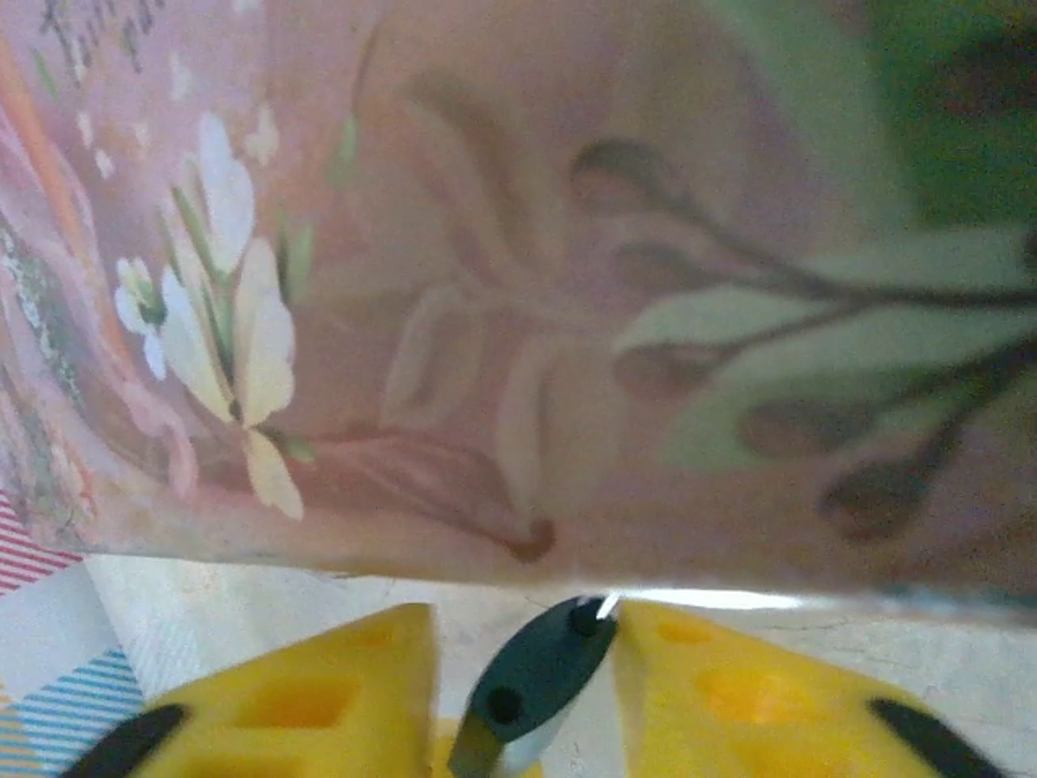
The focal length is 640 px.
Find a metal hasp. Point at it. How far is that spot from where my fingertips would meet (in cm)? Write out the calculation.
Where the fingertips would meet: at (521, 631), depth ~ 9.3 cm
Metal hasp: at (520, 701), depth ~ 8.9 cm
Ahead = object depth - fingertip depth = 8.9 - 9.3 = -0.4 cm
Right of the fingertips ~ 0.0 cm
Down from the fingertips ~ 0.9 cm
Total distance = sqrt(ahead**2 + right**2 + down**2) = sqrt((-0.4)**2 + 0.0**2 + 0.9**2) = 1.0 cm
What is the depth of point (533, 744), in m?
0.09
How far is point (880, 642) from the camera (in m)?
0.11
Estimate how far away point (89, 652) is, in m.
0.58
